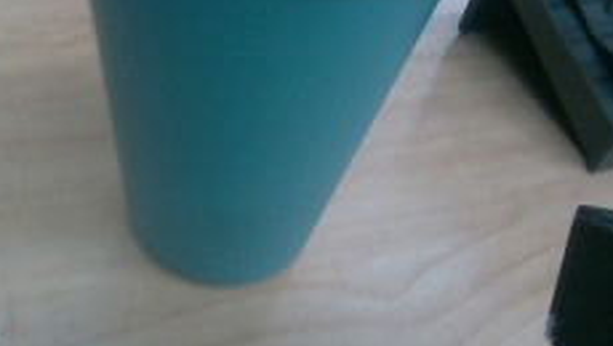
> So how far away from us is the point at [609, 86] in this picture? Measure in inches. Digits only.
9.4
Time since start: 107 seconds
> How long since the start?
It has been 107 seconds since the start.
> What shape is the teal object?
It is round and tapers towards its base.
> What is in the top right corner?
It is a black object with a straight, angular edge, possibly a keyboard.
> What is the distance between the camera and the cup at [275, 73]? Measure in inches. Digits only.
4.1
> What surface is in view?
It is a pale surface with a wood grain.
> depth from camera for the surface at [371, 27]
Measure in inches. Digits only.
4.1
